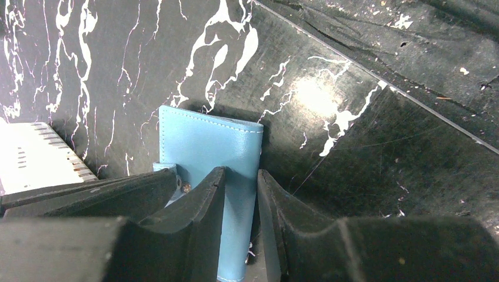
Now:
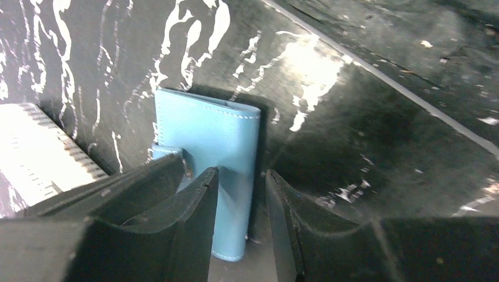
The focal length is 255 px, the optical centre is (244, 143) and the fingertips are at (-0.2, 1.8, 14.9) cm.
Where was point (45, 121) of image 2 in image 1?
[55, 140]
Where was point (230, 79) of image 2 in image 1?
[256, 102]
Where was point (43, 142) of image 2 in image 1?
[51, 161]
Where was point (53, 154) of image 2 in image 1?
[59, 174]
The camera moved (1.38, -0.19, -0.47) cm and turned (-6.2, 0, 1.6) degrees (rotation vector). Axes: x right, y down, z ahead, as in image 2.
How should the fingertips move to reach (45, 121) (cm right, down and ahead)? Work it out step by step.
Match in image 1: (55, 140)
Lens distortion: small
With the camera's turn undone = (55, 140) rotated by (6.2, 0, -1.6) degrees = (53, 118)
Parallax in x = 53 - 45 = 8 px, too small to triangulate
Depth: about 28.1 cm
Right of the camera: about -22.4 cm
Down from the camera: about -2.5 cm
From the fingertips = (right, down, depth) - fingertips = (-22.4, -2.5, 28.1) - (-0.2, 1.8, 14.9) = (-22.2, -4.3, 13.2) cm
Is that point where the fingertips would close? no
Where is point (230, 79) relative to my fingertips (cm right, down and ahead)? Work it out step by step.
Match in image 1: (256, 102)
Lens distortion: small
With the camera's turn undone = (256, 102) rotated by (6.2, 0, -1.6) degrees = (255, 73)
Parallax in x = 255 - 230 = 25 px
Pixels from centre = 255 - 244 = 11 px
Depth = (focal length * move right - pixels from centre * move ahead) / parallax = (255 * 1.38 - 11 * (-0.47)) / 25 = (351.9 - (-5.17)) / 25 = 357.07 / 25 = 14.3 cm
Right of the camera = (x - centre x) * depth / focal length = (230 - 244) * 14.3 / 255 = -0.8 cm
Down from the camera = (y - centre y) * depth / focal length = (79 - 143) * 14.3 / 255 = -3.6 cm
From the fingertips = (right, down, depth) - fingertips = (-0.8, -3.6, 14.3) - (-0.2, 1.8, 14.9) = (-0.6, -5.4, -0.6) cm
Is that point where the fingertips would close? no
